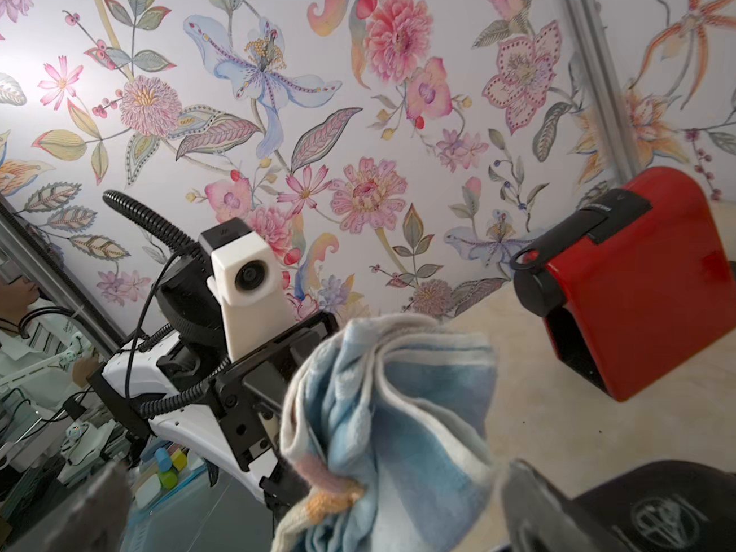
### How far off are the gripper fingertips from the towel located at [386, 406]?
Roughly 2.4 in.

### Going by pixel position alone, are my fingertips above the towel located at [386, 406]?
No.

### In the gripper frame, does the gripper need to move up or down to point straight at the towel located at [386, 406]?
Down.

